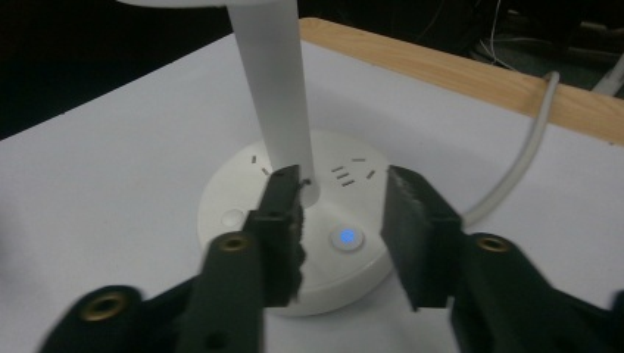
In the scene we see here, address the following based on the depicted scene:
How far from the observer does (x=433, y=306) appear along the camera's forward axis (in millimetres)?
78

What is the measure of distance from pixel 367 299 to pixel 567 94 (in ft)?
0.920

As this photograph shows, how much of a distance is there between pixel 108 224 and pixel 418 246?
217 millimetres

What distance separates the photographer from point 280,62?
11.4 centimetres

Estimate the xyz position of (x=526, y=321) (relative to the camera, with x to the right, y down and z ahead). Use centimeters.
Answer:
(3.4, 2.3, 5.0)

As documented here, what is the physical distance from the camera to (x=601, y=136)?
25.3 cm

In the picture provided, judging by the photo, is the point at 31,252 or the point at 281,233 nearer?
the point at 281,233

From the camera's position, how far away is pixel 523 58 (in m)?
1.526

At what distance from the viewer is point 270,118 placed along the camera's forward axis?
13.2 centimetres

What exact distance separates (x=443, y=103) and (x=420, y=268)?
0.748 ft

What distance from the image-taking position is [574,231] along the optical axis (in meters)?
0.178

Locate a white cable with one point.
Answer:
[521, 165]

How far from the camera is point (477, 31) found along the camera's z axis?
58.07 inches

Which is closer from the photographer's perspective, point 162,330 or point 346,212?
point 162,330

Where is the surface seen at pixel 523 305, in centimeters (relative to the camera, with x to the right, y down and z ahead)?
(3.6, 2.2, 5.3)

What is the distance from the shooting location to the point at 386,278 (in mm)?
171

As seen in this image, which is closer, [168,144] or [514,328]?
[514,328]

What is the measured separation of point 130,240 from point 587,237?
27.2cm
